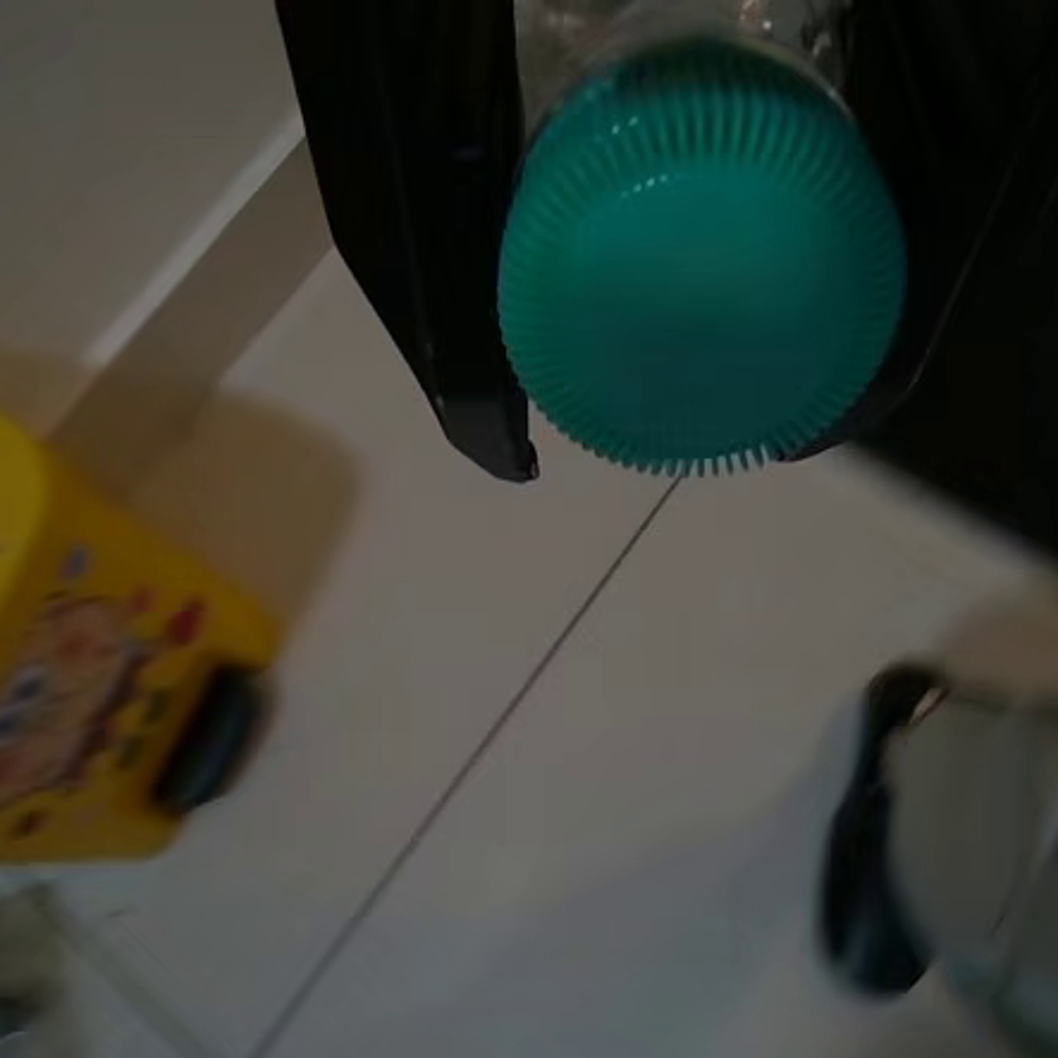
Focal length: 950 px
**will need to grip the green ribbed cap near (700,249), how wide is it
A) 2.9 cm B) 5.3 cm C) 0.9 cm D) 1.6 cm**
A

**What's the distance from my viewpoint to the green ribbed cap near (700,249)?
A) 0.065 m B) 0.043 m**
A

